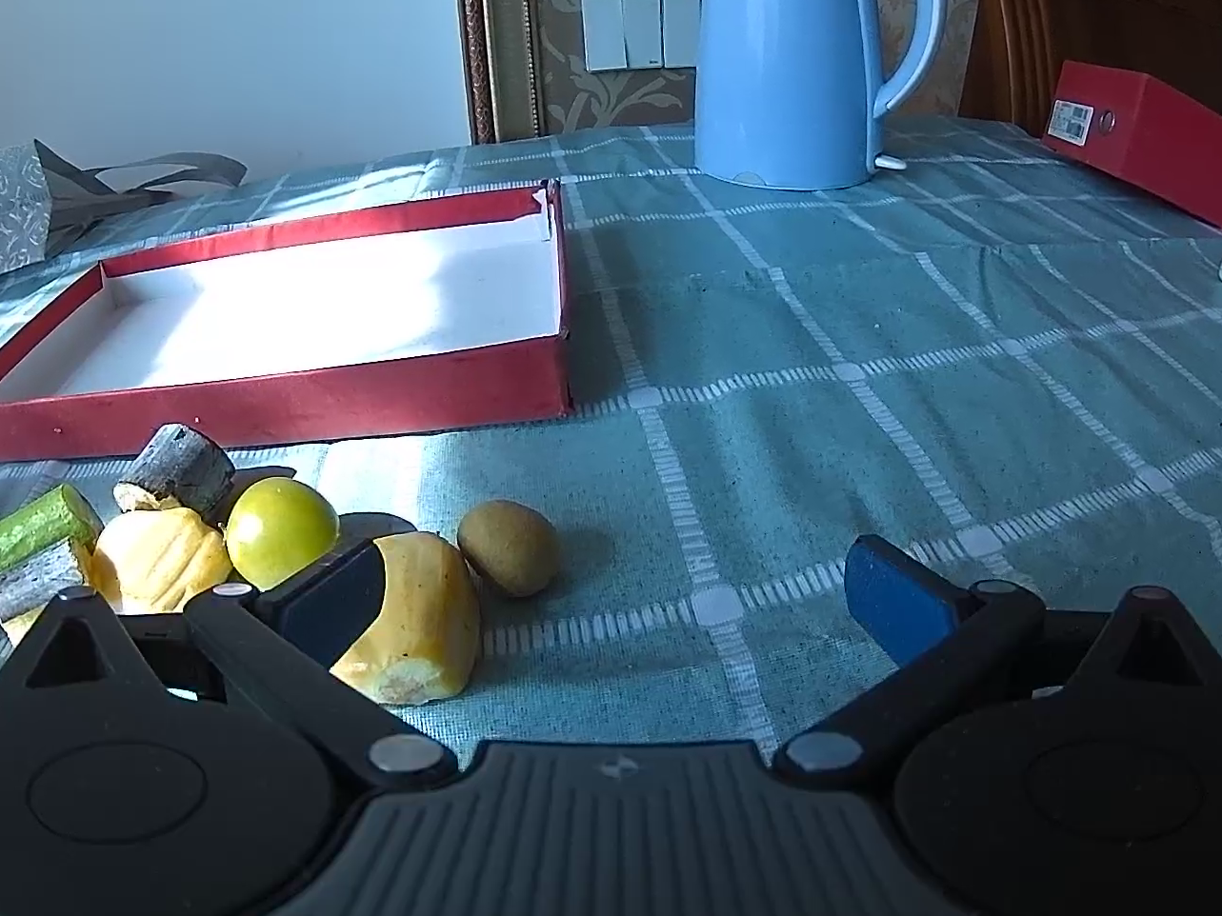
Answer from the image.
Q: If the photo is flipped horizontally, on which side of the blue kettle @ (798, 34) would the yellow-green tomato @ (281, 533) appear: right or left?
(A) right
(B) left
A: A
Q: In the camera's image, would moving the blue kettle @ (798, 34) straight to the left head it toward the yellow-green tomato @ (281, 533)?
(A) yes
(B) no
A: A
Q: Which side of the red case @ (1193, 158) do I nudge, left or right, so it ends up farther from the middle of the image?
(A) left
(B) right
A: A
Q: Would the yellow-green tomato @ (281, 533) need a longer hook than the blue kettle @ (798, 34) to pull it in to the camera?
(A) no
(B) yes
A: A
